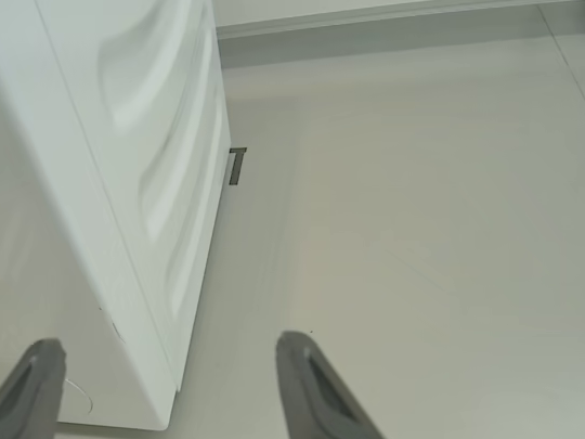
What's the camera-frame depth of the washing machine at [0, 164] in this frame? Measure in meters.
Depth: 0.226m.
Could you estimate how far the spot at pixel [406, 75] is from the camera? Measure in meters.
The camera is 0.819m from the spot at pixel [406, 75].
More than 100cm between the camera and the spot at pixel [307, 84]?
no
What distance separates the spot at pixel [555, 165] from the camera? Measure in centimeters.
The spot at pixel [555, 165] sits about 66.7cm away.
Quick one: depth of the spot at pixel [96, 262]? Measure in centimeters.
The depth is 28.7cm.
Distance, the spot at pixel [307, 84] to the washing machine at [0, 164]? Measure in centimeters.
roughly 64.1cm
